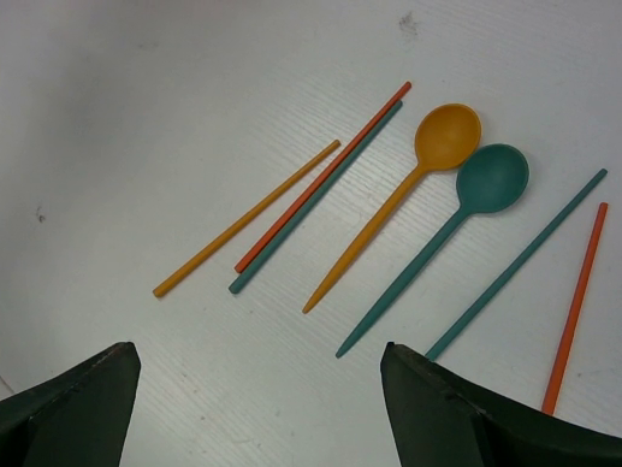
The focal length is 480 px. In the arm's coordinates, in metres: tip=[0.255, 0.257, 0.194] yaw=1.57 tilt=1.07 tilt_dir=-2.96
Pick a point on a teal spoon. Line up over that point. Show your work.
Teal spoon: pixel (492, 179)
Spot straight below the gripper: (352, 365)
Gap right in the image ≈ 0.097 m
Gap up in the image ≈ 0.114 m
Image right, in the arm's axes = (cos(yaw), sin(yaw)) = (cos(1.57), sin(1.57)) = (0.001, 1.000)
Image up, in the arm's axes = (-sin(yaw), cos(yaw)) = (-1.000, 0.001)
Move = gap right × image right + gap up × image up = 0.097 × (0.001, 1.000) + 0.114 × (-1.000, 0.001) = (-0.114, 0.097) m
New position = tip + move = (0.255, 0.257) + (-0.114, 0.097) = (0.141, 0.354) m
Distance to move = √((-0.114)² + 0.097²) = 0.150 m
Lined up before moving (within 0.02 m)? 0.150 ≥ 0.02, so no
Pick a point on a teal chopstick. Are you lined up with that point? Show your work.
Teal chopstick: pixel (265, 255)
Spot straight below the gripper: (352, 365)
Gap right in the image ≈ -0.060 m
Gap up in the image ≈ 0.082 m
Image right, in the arm's axes = (cos(yaw), sin(yaw)) = (cos(1.57), sin(1.57)) = (0.001, 1.000)
Image up, in the arm's axes = (-sin(yaw), cos(yaw)) = (-1.000, 0.001)
Move = gap right × image right + gap up × image up = -0.060 × (0.001, 1.000) + 0.082 × (-1.000, 0.001) = (-0.082, -0.060) m
New position = tip + move = (0.255, 0.257) + (-0.082, -0.060) = (0.173, 0.197) m
Distance to move = √((-0.082)² + (-0.060)²) = 0.102 m
Lined up (within 0.02 m)? 0.102 ≥ 0.02, so no
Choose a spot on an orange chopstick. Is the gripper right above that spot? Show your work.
Orange chopstick: pixel (562, 358)
Spot straight below the gripper: (352, 365)
Gap right in the image ≈ 0.127 m
Gap up in the image ≈ 0.002 m
Image right, in the arm's axes = (cos(yaw), sin(yaw)) = (cos(1.57), sin(1.57)) = (0.001, 1.000)
Image up, in the arm's axes = (-sin(yaw), cos(yaw)) = (-1.000, 0.001)
Move = gap right × image right + gap up × image up = 0.127 × (0.001, 1.000) + 0.002 × (-1.000, 0.001) = (-0.002, 0.127) m
New position = tip + move = (0.255, 0.257) + (-0.002, 0.127) = (0.253, 0.384) m
Distance to move = √((-0.002)² + 0.127²) = 0.127 m
Lined up (within 0.02 m)? 0.127 ≥ 0.02, so no
